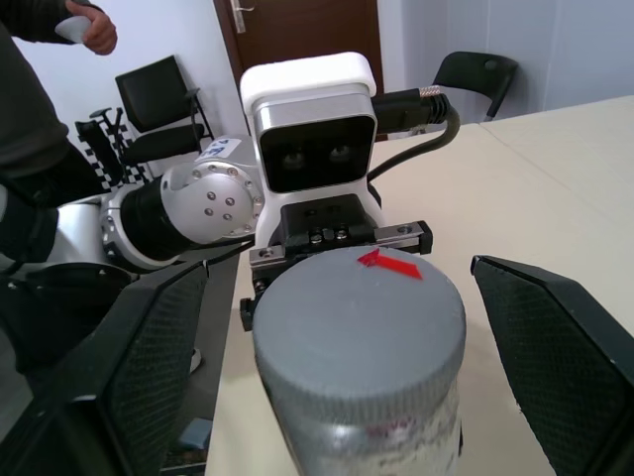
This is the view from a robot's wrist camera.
Question: Tell me which of point (387, 117) and point (419, 410) sits nearer to the lens. Use a full sentence.
Answer: Of point (419, 410) and point (387, 117), the one nearer the lens is point (419, 410).

Question: Tell me which of point (404, 342) and point (414, 102) sits nearer to the lens. Use a full sentence.
Answer: Of point (414, 102) and point (404, 342), the one nearer the lens is point (404, 342).

Question: Tell me which of point (401, 313) and point (318, 63) sits nearer to the lens. Use a full sentence.
Answer: Of point (318, 63) and point (401, 313), the one nearer the lens is point (401, 313).

